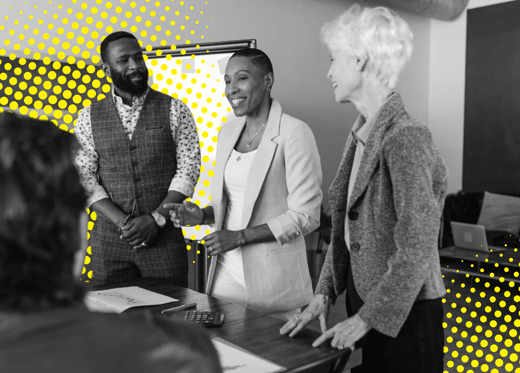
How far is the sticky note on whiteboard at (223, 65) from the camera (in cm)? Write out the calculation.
Edge pixels: (228, 55), (221, 74)
True size ≈ 14.4 cm
Apparent size = √((228 - 221)² + (74 - 55)²) = 20 px
Focal length ≈ 530 px
Depth = focal length × true size / apparent size = 530 × 14.4 / 20 = 381.6 cm
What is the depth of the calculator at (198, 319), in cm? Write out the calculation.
Edge pixels: (166, 316), (224, 316)
True size ≈ 17.1 cm
Apparent size = 224 - 166 = 58 px
Depth = focal length × true size / apparent size = 530 × 17.1 / 58 = 156.3 cm
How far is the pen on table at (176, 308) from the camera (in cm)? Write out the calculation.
Edge pixels: (161, 313), (197, 304)
True size ≈ 11.8 cm
Apparent size = √((197 - 161)² + (313 - 304)²) = 37 px
Depth = focal length × true size / apparent size = 530 × 11.8 / 37 = 169.0 cm
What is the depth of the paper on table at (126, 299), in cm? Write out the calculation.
Edge pixels: (89, 308), (173, 298)
True size ≈ 28.4 cm
Apparent size = √((173 - 89)² + (308 - 298)²) = 85 px
Depth = focal length × true size / apparent size = 530 × 28.4 / 85 = 177.1 cm
